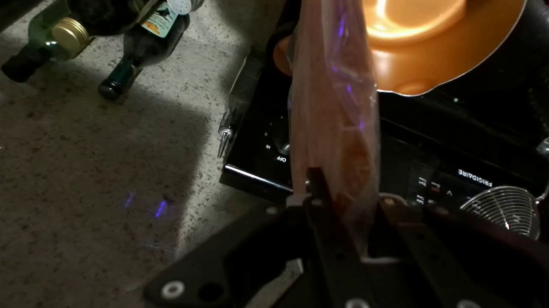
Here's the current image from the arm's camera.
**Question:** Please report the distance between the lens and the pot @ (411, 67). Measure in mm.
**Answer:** Roughly 458 mm.

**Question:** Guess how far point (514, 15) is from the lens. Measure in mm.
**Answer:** Roughly 338 mm.

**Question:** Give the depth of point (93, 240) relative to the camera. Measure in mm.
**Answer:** Roughly 405 mm.

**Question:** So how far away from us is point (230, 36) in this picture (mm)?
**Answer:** Roughly 631 mm.

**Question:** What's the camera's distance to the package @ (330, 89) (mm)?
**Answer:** Roughly 137 mm.

